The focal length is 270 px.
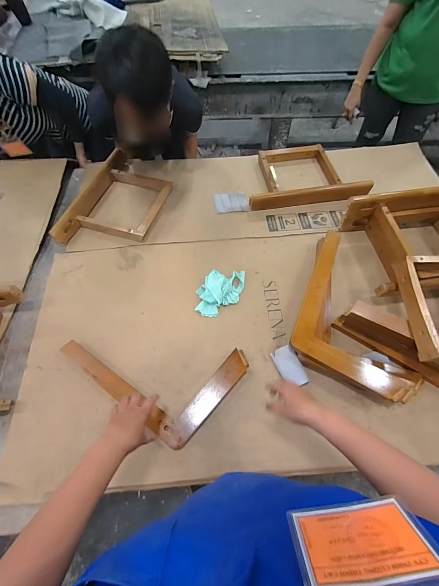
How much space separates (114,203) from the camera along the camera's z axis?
1.087m

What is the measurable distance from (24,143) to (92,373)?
942 millimetres

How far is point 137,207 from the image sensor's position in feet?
3.548

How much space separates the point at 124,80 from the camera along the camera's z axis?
0.597 m

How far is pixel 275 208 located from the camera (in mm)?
1040

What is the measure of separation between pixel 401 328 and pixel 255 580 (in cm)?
68.9

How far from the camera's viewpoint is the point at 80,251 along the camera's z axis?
977mm

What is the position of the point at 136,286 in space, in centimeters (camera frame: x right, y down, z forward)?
(-28.6, -2.2, 91.4)

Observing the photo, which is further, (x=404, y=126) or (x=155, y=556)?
(x=404, y=126)

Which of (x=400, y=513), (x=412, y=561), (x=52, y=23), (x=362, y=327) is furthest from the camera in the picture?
(x=52, y=23)

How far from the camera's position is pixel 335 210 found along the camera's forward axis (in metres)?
1.049

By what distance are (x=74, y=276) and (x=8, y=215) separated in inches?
15.07

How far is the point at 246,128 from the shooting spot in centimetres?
216.5

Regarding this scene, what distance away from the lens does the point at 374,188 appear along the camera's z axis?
4.149 ft

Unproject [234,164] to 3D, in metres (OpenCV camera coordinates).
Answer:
(0.066, -0.578, 1.195)

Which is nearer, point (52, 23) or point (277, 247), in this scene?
point (277, 247)

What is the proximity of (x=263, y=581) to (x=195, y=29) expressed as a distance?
202.8cm

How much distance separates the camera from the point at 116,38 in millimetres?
592

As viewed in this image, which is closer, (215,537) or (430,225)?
(215,537)

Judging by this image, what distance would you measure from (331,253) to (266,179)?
1.503ft

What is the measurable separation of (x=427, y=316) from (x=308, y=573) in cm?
67.7

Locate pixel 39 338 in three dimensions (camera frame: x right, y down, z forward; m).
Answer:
(-0.562, 0.142, 0.830)

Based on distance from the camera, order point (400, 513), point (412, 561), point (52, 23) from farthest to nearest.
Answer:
point (52, 23)
point (400, 513)
point (412, 561)
